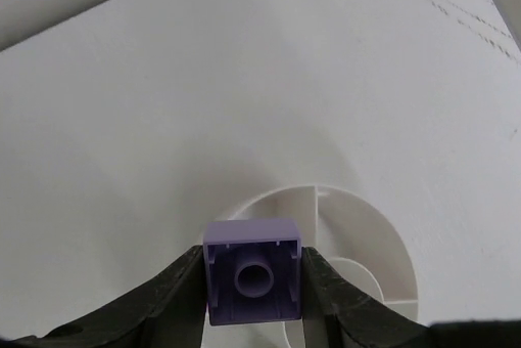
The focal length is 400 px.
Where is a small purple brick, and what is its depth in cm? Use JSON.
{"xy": [251, 256], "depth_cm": 13.2}
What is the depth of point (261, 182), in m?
0.327
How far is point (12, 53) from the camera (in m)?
0.276
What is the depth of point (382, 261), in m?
0.274
